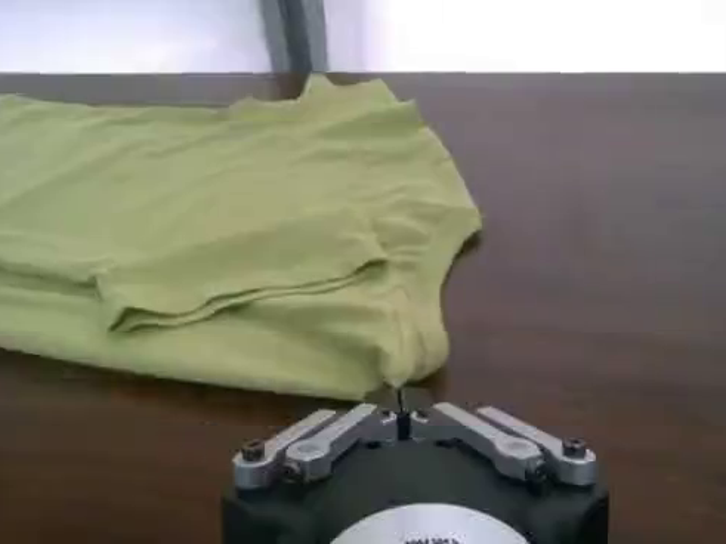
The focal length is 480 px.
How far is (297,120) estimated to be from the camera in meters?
0.493

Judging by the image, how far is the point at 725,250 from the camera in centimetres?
30.8

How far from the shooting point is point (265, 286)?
0.305 m

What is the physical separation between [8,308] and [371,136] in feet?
1.033

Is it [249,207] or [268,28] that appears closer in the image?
[249,207]

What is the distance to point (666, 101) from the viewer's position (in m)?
0.485

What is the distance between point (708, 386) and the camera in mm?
234

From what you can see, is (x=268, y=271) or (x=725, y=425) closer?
(x=725, y=425)

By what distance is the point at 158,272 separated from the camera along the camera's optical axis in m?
0.321

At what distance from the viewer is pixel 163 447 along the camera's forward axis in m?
0.237

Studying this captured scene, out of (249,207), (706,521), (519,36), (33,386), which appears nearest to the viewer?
(706,521)

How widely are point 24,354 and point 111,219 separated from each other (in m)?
0.131

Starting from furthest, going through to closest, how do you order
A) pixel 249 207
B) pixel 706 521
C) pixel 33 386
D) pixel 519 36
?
1. pixel 519 36
2. pixel 249 207
3. pixel 33 386
4. pixel 706 521

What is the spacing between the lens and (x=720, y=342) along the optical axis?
9.99 inches

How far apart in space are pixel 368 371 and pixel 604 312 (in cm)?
14.4

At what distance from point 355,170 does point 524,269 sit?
6.72 inches

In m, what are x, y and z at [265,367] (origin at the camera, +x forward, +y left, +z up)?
(0.259, 0.052, -0.051)

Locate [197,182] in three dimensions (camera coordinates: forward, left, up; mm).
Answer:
(418, 142, 77)

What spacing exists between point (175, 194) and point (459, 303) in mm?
257

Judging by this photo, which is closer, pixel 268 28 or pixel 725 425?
pixel 725 425

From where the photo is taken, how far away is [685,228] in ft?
1.083

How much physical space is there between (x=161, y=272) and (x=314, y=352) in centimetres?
12.7

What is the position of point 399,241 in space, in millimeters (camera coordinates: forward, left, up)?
(331, -25, 21)
